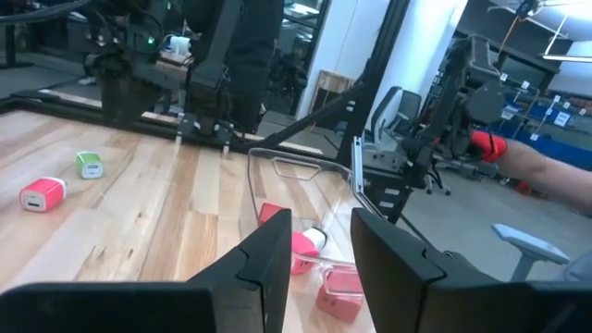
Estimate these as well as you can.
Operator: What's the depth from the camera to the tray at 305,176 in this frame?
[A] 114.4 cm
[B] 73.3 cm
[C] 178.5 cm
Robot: B
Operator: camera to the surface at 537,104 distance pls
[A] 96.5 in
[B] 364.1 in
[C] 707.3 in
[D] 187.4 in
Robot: D
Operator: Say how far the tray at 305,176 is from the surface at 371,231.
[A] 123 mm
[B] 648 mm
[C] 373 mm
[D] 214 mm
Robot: B
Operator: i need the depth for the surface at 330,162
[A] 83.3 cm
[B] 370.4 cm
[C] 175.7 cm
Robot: A
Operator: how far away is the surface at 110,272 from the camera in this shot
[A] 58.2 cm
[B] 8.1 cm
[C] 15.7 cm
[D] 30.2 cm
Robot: D
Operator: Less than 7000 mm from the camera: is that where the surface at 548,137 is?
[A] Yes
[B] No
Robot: A
